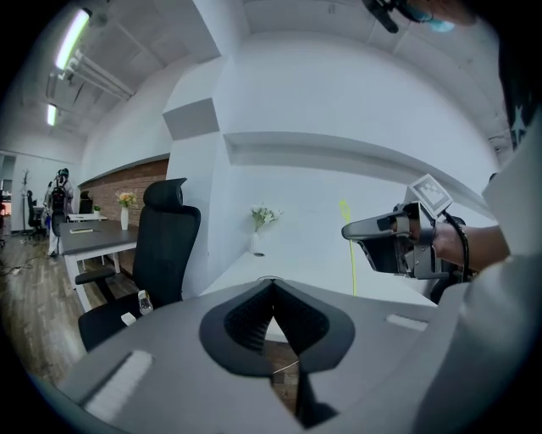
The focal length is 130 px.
The 3D distance between the black office chair at (167, 247) and pixel (341, 223) comes to 98cm.
From the lens, the black office chair at (167, 247) is about 49cm away.
Pixel (358, 171) is at a depth of 75cm.
